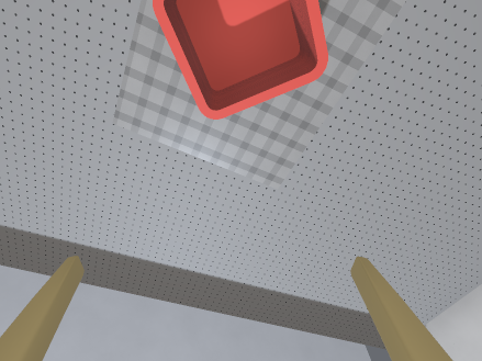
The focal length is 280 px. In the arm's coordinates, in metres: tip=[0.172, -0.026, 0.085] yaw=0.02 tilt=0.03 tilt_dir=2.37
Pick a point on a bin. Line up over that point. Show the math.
Bin: at (242, 42)
Where the gripper would land: (221, 114)
Gap right in the picture ≈ 0.018 m
Gap up in the picture ≈ 0.048 m
Picture right, in the arm's axes = (cos(yaw), sin(yaw)) = (cos(0.02), sin(0.02)) = (1.000, 0.020)
Picture up, in the arm's axes = (-sin(yaw), cos(yaw)) = (-0.020, 1.000)
Move = gap right × picture right + gap up × picture up = 0.018 × (1.000, 0.020) + 0.048 × (-0.020, 1.000) = (0.017, 0.048) m
New position = tip + move = (0.172, -0.026) + (0.017, 0.048) = (0.189, 0.022) m
Length of the move = √(0.017² + 0.048²) = 0.051 m
Lined up before moving (within 0.02 m)? 0.051 ≥ 0.02, so no
